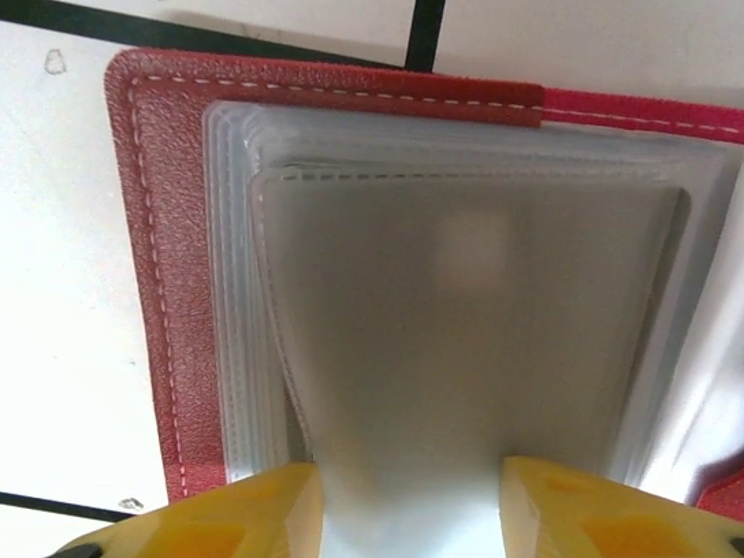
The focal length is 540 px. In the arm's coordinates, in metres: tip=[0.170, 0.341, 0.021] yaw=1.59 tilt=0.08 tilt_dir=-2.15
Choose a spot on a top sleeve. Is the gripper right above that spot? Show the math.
Top sleeve: at (468, 313)
Spot straight below the gripper: (410, 489)
Error right in the picture ≈ 0.009 m
Error up in the picture ≈ 0.035 m
Picture right, in the arm's axes = (cos(yaw), sin(yaw)) = (cos(1.59), sin(1.59)) = (-0.019, 1.000)
Picture up, in the arm's axes = (-sin(yaw), cos(yaw)) = (-1.000, -0.019)
Move = error right × picture right + error up × picture up = 0.009 × (-0.019, 1.000) + 0.035 × (-1.000, -0.019) = (-0.035, 0.008) m
Goal = tip + move = (0.170, 0.341) + (-0.035, 0.008) = (0.135, 0.349) m
Length of the move = √((-0.035)² + 0.008²) = 0.036 m
Lined up (within 0.02 m)? 0.036 ≥ 0.02, so no
